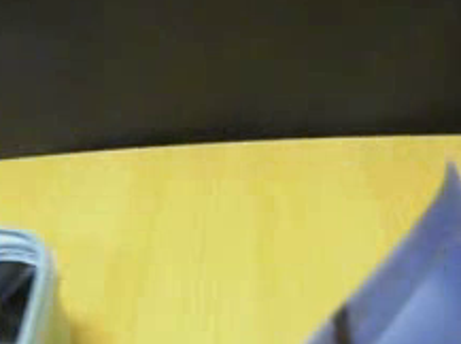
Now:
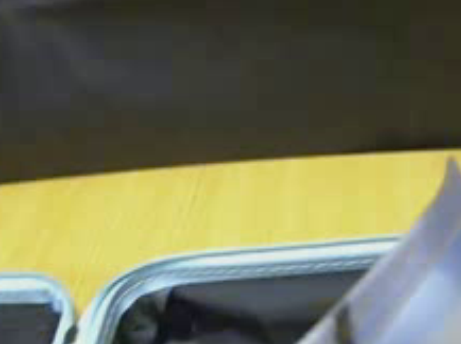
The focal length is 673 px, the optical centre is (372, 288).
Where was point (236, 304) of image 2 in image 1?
out of view
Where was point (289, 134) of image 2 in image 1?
out of view
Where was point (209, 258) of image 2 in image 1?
out of view
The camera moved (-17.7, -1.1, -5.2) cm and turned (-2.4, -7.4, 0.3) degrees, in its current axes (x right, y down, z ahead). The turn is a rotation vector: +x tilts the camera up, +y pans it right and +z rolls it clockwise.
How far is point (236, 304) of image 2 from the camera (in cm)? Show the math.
Match in image 1: out of view, so can't triangulate
Depth by eye ≈ 35.7 cm
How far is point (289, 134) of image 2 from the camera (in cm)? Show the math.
Match in image 1: out of view, so can't triangulate
Depth by eye ≈ 53.7 cm
